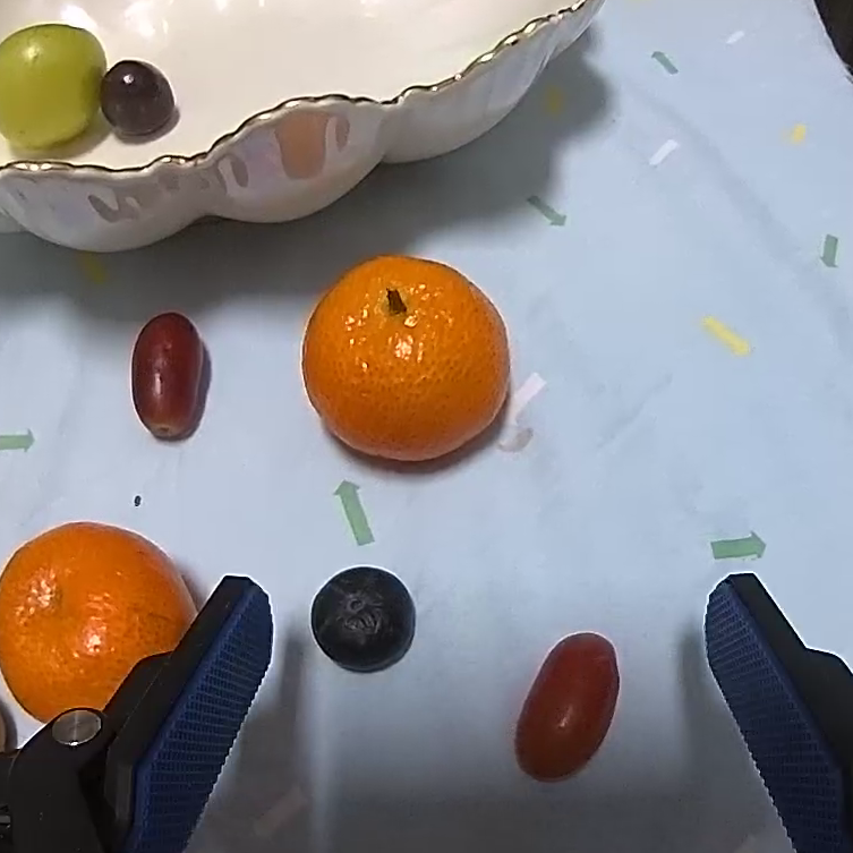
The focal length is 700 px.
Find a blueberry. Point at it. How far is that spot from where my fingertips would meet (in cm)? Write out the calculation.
Where the fingertips would meet: at (493, 589), depth: about 12.9 cm
Blueberry: at (365, 620), depth: about 13.3 cm
Ahead = object depth - fingertip depth = 13.3 - 12.9 = 0.4 cm
Right of the fingertips: about -2.5 cm
Down from the fingertips: about 0.8 cm
Total distance = sqrt(ahead^2 + right^2 + down^2) = sqrt(0.4^2 + (-2.5)^2 + 0.8^2) = 2.7 cm
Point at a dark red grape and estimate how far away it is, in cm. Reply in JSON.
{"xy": [169, 373], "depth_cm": 16.0}
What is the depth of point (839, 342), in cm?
18.3
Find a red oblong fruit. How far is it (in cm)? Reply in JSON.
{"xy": [569, 705], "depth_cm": 12.2}
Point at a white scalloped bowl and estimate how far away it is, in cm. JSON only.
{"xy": [206, 201], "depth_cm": 15.2}
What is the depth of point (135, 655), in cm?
10.8
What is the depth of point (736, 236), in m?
0.205
